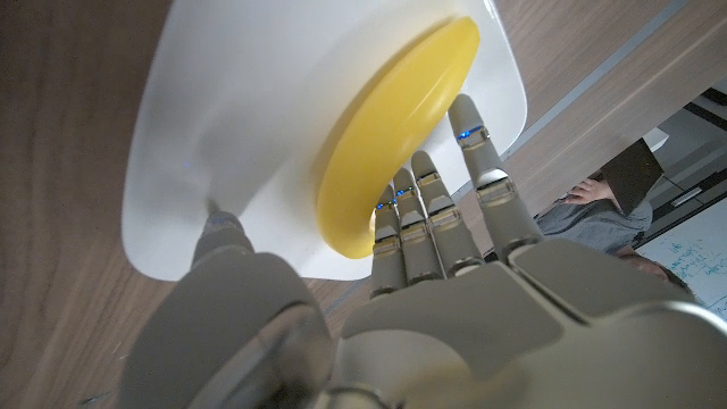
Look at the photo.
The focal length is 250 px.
> In three-dimensional space, how far apart are the point at x=190, y=232 and the point at x=80, y=256, in mm? Answer in JSON.
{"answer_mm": 54}
> Tell me the distance from the viewpoint to the point at x=218, y=209. Measure in mm. Answer in JSON.
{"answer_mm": 150}
> Determine whether the point at x=608, y=59 or the point at x=157, y=35 is closer to the camera. Answer in JSON.
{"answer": "point at x=157, y=35"}
> Which is farther away in this picture, the point at x=80, y=256 or the point at x=615, y=136? Answer in JSON.
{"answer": "point at x=615, y=136"}
